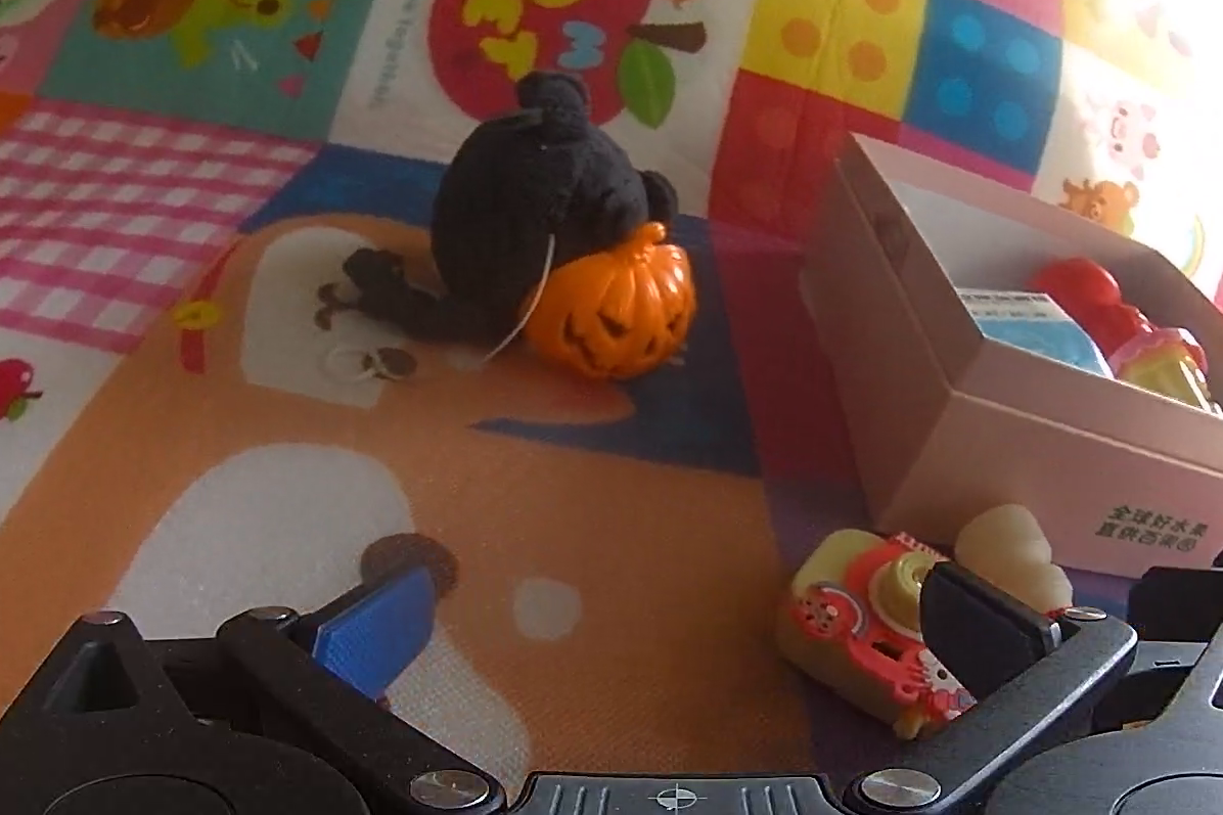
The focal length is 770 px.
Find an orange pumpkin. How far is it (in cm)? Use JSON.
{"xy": [616, 311], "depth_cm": 22.2}
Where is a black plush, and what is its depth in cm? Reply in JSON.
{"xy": [539, 209], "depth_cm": 21.6}
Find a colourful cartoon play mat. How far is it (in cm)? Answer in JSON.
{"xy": [161, 342], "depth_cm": 19.7}
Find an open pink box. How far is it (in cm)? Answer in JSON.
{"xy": [1060, 444], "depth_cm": 19.3}
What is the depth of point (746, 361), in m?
0.28
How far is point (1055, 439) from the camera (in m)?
0.19
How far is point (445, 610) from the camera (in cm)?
15.8
